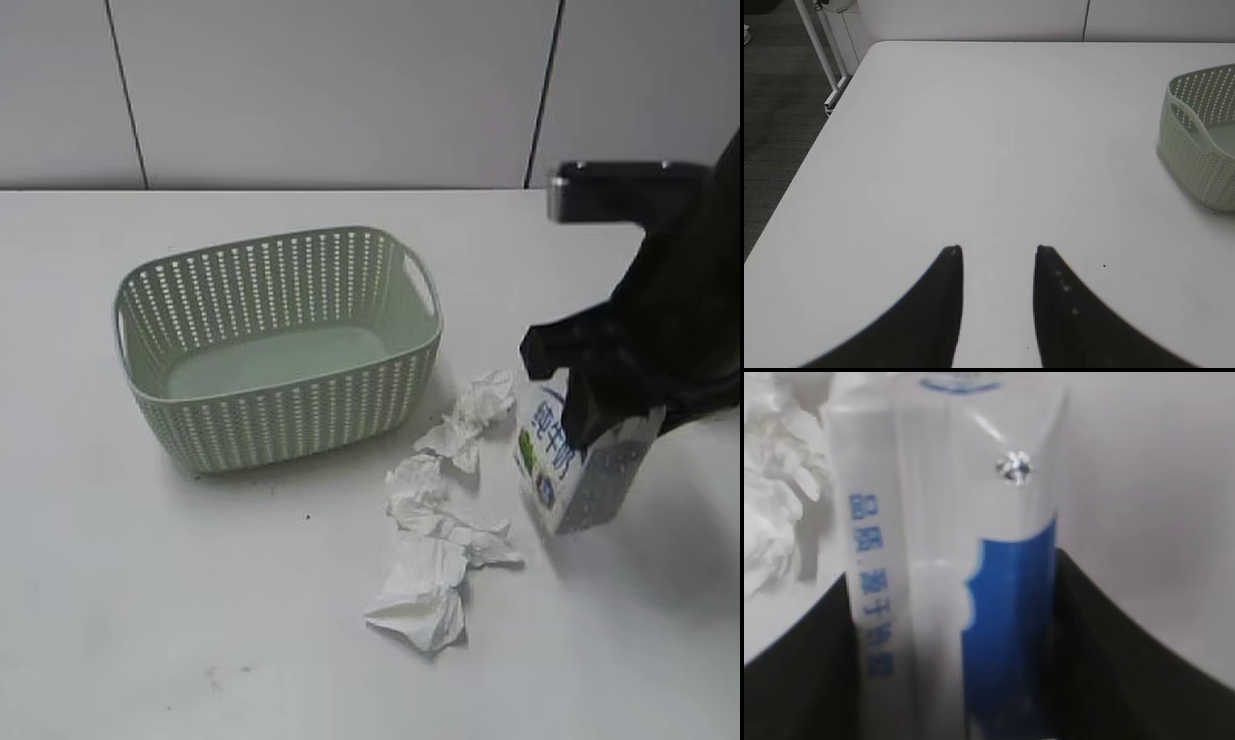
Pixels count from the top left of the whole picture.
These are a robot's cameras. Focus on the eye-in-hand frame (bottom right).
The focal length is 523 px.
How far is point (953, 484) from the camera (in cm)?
8.4
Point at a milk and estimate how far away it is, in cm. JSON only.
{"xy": [943, 567], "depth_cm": 8.8}
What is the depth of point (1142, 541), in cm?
22.0
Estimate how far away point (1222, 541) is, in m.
0.216
